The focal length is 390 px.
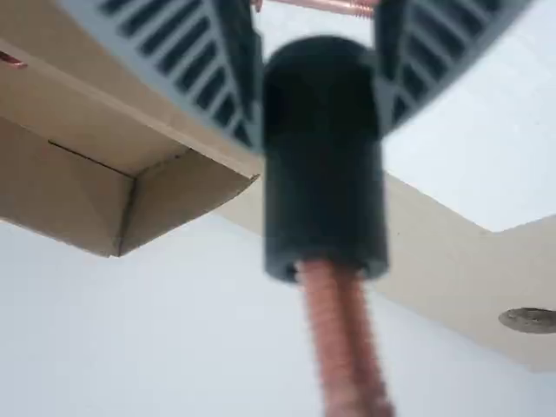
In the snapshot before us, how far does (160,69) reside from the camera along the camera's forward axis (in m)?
0.10

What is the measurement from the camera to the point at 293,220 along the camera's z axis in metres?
0.12

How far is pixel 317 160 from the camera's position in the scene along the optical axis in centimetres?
12.5

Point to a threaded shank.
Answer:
[348, 348]
